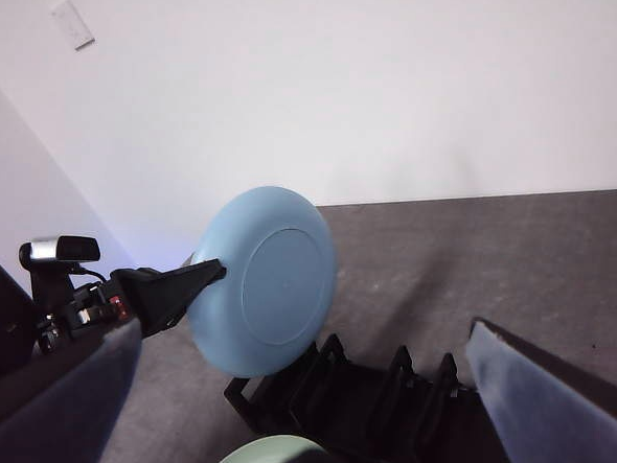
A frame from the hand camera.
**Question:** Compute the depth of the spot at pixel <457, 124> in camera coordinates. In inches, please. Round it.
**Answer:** 29 inches

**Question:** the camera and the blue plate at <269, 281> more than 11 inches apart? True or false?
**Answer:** true

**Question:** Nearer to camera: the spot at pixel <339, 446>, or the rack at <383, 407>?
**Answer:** the rack at <383, 407>

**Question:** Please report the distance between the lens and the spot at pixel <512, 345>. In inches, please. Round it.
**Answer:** 4 inches

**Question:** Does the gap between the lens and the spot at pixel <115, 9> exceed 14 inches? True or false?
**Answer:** true

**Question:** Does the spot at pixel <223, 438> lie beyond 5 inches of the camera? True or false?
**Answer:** false

